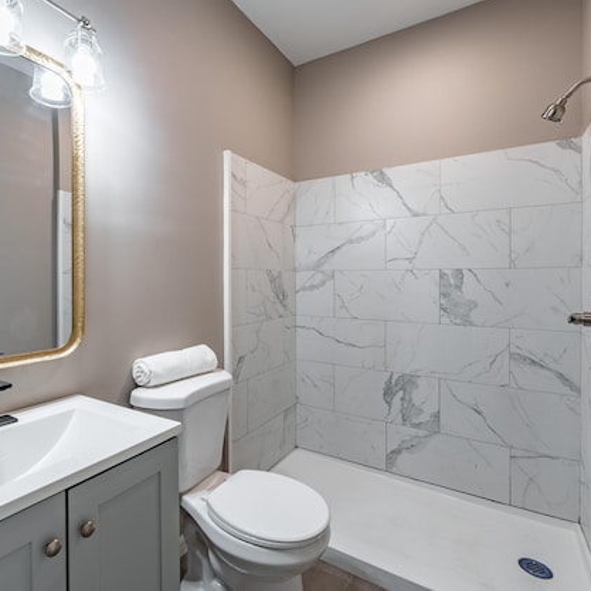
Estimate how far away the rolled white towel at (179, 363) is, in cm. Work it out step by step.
Edges: (131, 376), (216, 355)
Actual span ≈ 34.4 cm
Span in the image = √((216 − 131)² + (376 − 355)²) = 88 px
Focal length ≈ 380 px
Depth = focal length × actual span ÷ span in the image = 380 × 34.4 ÷ 88 = 148.5 cm
